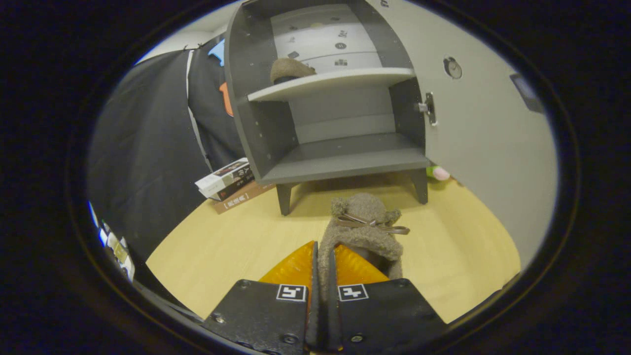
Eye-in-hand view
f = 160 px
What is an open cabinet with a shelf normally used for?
It is used for storing things and keeping them organised.
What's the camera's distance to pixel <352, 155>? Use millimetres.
338 millimeters.
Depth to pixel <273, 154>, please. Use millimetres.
382 millimeters.
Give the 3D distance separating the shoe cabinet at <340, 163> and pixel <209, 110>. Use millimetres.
882 millimeters.
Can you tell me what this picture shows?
A gripper with orange fingers holds a fuzzy brown item above a light wooden surface, in front of a grey open cabinet with a white shelf.
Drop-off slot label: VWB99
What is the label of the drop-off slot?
The drop-off slot is labelled VWB99.
